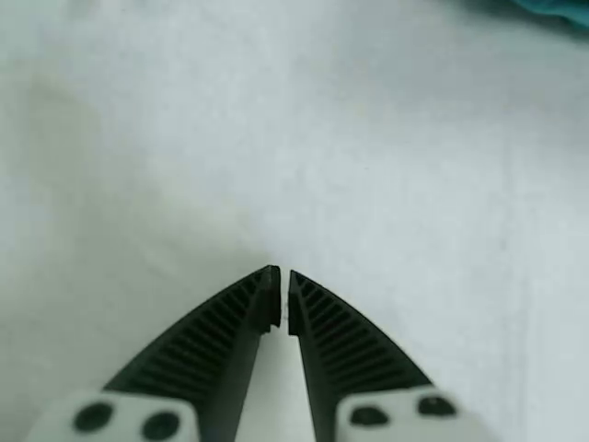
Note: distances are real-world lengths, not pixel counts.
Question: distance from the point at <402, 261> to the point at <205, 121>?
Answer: 0.08 meters.

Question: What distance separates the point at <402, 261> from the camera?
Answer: 0.13 meters.

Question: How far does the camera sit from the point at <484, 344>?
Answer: 0.13 meters.

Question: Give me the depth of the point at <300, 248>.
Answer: 0.13 meters.

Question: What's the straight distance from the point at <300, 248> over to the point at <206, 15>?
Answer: 0.09 meters.

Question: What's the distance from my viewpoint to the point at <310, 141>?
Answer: 0.14 meters.

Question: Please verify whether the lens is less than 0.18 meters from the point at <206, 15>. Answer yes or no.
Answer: Yes.

